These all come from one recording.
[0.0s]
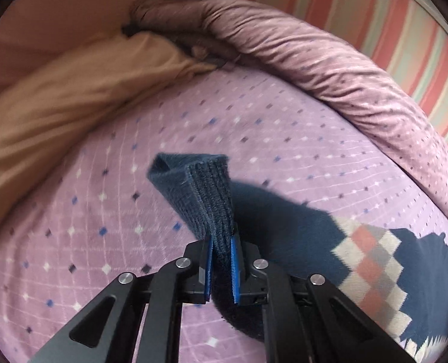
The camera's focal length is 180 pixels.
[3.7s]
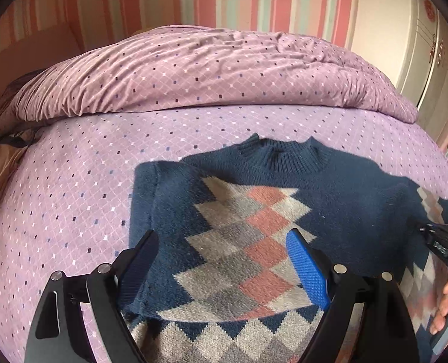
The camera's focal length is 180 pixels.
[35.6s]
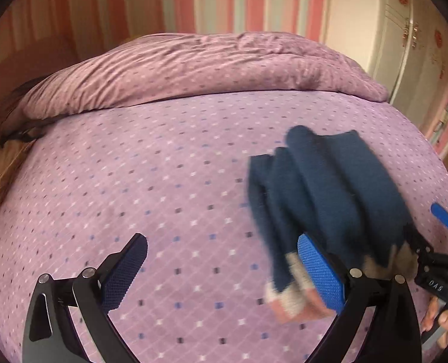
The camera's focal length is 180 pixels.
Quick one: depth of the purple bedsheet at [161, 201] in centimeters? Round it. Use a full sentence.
As far as I can tell, the purple bedsheet at [161, 201] is 30 centimetres from the camera.

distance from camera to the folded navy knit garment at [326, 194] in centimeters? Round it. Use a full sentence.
From the lens, the folded navy knit garment at [326, 194] is about 20 centimetres away.

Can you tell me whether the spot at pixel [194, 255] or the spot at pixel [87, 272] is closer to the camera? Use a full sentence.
In this photo, of the spot at pixel [194, 255] and the spot at pixel [87, 272], the one closer to the camera is the spot at pixel [87, 272].

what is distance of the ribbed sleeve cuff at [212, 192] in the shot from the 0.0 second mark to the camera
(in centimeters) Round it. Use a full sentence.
The camera depth at the ribbed sleeve cuff at [212, 192] in the shot from the 0.0 second mark is 10 centimetres.

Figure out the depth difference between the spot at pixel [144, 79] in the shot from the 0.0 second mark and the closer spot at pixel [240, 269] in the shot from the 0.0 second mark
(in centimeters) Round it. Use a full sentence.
Along the optical axis, the spot at pixel [144, 79] in the shot from the 0.0 second mark is offset behind the spot at pixel [240, 269] in the shot from the 0.0 second mark by 19 centimetres.

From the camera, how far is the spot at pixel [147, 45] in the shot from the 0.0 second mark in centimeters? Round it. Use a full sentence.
Looking through the camera, the spot at pixel [147, 45] in the shot from the 0.0 second mark is about 30 centimetres away.

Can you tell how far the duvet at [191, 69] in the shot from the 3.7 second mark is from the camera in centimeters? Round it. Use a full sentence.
In camera coordinates, the duvet at [191, 69] in the shot from the 3.7 second mark has a depth of 38 centimetres.

